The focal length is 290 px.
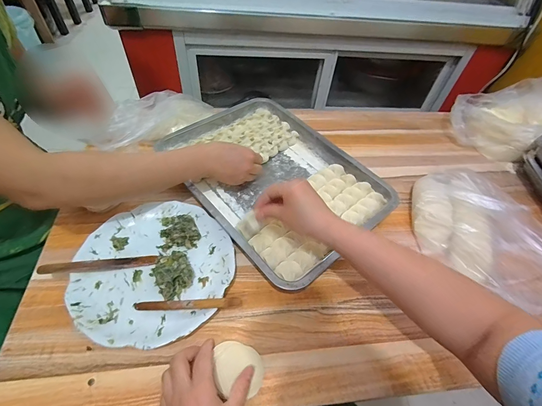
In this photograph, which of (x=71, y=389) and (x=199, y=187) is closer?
(x=71, y=389)

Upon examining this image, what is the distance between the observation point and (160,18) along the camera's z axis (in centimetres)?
77.7

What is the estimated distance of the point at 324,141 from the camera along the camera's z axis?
0.585m

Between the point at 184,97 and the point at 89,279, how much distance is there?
41.1 cm

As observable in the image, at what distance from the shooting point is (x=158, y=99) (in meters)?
0.618

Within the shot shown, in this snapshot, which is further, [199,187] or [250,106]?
[250,106]

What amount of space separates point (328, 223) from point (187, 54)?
0.742 metres

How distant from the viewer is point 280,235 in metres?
0.455

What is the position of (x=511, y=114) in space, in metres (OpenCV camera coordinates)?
(0.554, -0.205, 0.664)

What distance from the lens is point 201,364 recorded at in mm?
314

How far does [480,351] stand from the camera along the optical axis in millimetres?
297

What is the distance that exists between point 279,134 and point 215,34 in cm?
44.0

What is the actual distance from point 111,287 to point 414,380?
42.1cm

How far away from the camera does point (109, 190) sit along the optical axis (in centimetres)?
36.6

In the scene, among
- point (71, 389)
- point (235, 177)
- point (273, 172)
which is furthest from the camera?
point (273, 172)

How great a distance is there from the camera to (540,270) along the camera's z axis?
1.472ft

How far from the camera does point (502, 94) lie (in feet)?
2.282

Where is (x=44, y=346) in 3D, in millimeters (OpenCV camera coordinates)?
(-283, 180, 361)

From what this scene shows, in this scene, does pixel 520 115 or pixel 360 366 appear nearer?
pixel 360 366

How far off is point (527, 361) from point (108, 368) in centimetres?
43.4

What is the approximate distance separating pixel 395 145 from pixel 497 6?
2.371ft

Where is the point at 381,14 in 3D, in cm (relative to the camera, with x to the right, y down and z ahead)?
(39.1, -66.6, 101.9)

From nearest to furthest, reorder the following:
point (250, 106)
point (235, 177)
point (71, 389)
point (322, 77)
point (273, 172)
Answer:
point (71, 389) → point (235, 177) → point (273, 172) → point (250, 106) → point (322, 77)
